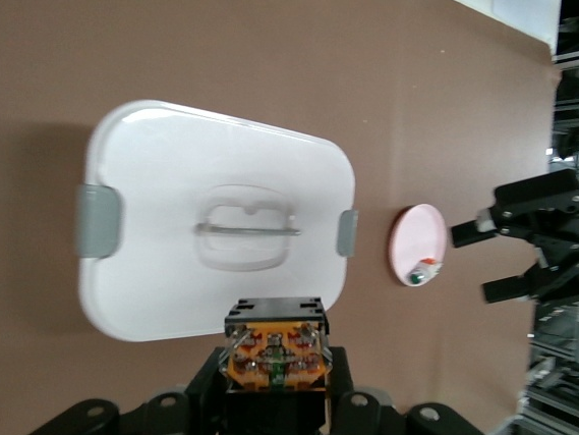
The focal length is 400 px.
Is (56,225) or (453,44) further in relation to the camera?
(453,44)

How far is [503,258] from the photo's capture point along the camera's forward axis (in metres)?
1.121

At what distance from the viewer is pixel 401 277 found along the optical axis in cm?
83.8

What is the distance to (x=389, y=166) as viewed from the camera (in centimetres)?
80.0

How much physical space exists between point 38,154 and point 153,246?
0.196 m

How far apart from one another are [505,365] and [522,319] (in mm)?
160

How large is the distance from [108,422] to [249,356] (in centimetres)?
4.6

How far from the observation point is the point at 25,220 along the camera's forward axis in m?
0.456

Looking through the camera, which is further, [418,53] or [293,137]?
[418,53]

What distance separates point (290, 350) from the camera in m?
0.132

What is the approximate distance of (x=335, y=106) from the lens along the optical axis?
703mm

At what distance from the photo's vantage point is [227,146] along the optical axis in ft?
1.396

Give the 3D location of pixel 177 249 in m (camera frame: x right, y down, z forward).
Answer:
(-0.114, 0.032, 0.404)

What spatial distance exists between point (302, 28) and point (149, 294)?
0.491 meters

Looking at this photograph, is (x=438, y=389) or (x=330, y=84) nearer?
(x=330, y=84)

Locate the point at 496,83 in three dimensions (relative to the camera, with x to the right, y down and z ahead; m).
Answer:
(0.530, -0.345, 1.003)

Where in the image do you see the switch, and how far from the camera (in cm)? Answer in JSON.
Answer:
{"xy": [278, 357], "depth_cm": 13.2}

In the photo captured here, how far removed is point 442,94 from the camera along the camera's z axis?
87.8cm

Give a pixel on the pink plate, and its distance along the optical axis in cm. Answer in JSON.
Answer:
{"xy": [416, 239], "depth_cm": 86.5}
